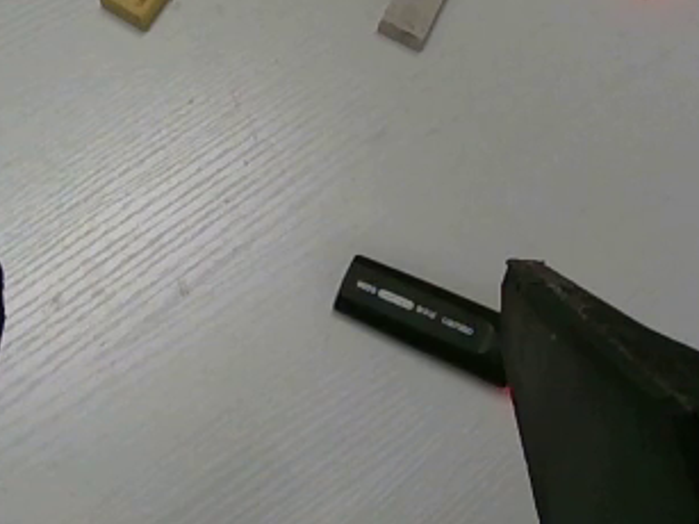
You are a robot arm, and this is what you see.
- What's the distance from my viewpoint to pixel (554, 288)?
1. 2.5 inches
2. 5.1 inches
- 2
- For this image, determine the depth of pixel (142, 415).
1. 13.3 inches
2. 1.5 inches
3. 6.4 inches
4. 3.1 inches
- 1
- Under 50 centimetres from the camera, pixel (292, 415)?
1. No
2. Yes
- 2
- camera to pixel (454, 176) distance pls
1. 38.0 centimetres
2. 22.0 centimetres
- 1
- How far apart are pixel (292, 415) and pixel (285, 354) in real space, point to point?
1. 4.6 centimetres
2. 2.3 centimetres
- 2
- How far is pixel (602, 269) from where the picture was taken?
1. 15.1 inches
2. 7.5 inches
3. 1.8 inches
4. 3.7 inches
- 1
